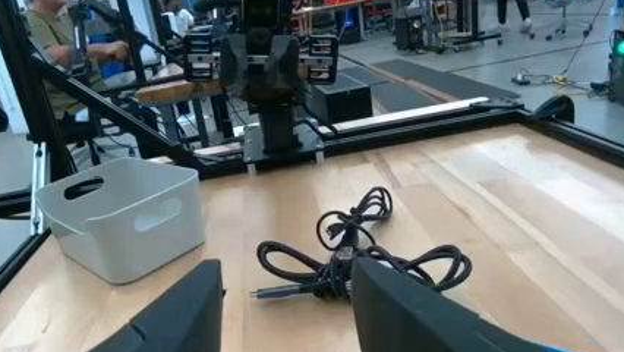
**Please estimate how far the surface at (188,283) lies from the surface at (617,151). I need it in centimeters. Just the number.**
62.8

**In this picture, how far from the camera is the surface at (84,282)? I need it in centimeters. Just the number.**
49.0

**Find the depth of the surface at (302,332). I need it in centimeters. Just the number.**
37.3

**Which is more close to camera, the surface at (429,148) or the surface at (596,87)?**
surface at (429,148)

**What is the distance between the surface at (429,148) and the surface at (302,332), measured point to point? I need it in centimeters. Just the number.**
43.5

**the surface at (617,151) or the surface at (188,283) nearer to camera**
surface at (188,283)

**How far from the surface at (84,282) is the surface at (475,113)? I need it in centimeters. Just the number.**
64.7

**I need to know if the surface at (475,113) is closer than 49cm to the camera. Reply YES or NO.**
NO

